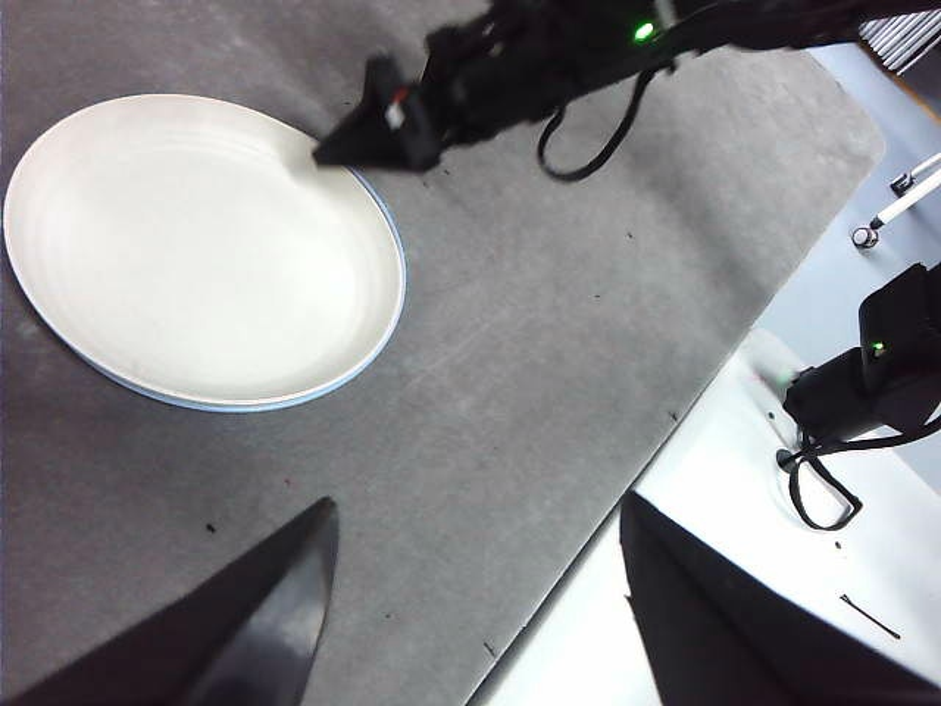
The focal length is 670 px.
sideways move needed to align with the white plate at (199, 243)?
165 mm to the left
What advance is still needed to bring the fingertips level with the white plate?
282 mm
